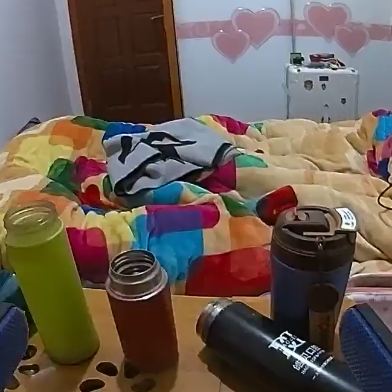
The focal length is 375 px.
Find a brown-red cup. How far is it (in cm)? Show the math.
Position in the image: (141, 312)
Edge pixels: (114, 322), (173, 308)
Apparent size = sqrt((173 - 114)**2 + (322 - 308)**2) = 61 px
True size ~ 5.8 cm
Distance = focal length * true size / apparent size = 375 * 5.8 / 61 = 35.7 cm
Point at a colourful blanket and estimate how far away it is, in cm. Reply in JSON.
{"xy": [309, 189], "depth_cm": 72.7}
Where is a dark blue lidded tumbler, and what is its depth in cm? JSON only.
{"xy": [309, 271], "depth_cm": 31.5}
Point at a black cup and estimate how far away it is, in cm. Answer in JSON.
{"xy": [288, 374], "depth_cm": 29.7}
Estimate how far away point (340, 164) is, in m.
0.97
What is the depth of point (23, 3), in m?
2.17
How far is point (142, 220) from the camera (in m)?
0.73
